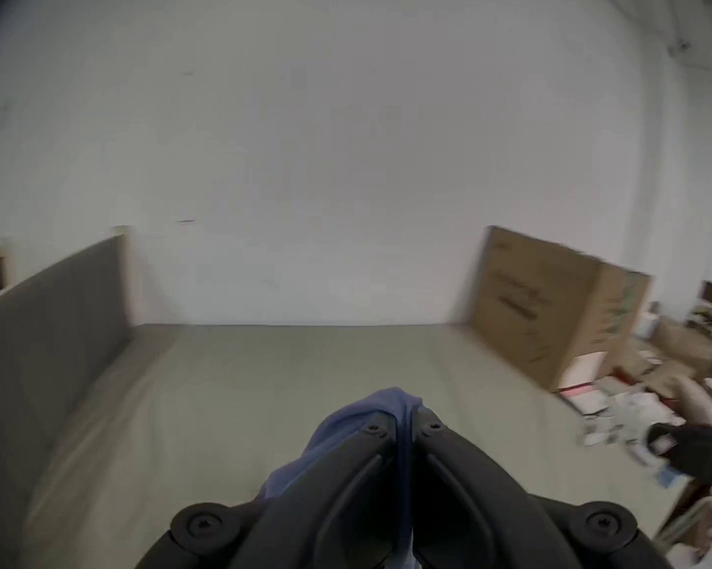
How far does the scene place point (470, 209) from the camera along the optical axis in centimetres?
114.3

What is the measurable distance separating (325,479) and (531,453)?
0.755 m

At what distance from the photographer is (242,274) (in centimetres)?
102.1

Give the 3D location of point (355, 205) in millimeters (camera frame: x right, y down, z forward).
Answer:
(-7, -296, 1039)

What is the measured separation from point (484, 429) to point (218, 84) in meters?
1.400

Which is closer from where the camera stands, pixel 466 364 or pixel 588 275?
pixel 588 275

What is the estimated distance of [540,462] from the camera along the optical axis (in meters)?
0.501

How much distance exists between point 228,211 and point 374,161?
56.5cm

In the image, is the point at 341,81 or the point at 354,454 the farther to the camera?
the point at 341,81

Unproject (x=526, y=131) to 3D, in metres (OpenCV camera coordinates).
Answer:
(0.787, -0.761, 1.060)

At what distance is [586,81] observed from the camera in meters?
0.975

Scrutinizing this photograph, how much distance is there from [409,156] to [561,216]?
3.146 feet

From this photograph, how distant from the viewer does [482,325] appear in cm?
121.2

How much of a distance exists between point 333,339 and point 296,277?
0.276 metres

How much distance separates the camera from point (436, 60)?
0.890m

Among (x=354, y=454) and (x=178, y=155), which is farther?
(x=178, y=155)

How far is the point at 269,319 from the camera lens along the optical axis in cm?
109.7

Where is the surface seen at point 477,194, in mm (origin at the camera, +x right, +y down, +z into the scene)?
(524, -407, 1126)

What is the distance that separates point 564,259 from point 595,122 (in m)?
1.180

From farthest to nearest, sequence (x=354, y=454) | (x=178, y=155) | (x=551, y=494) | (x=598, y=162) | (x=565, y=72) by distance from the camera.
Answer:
(x=598, y=162) → (x=565, y=72) → (x=178, y=155) → (x=551, y=494) → (x=354, y=454)

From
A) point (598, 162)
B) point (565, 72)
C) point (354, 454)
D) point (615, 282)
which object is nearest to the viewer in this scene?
point (354, 454)

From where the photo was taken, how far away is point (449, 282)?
1241 mm

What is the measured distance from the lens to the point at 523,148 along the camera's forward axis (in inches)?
42.75
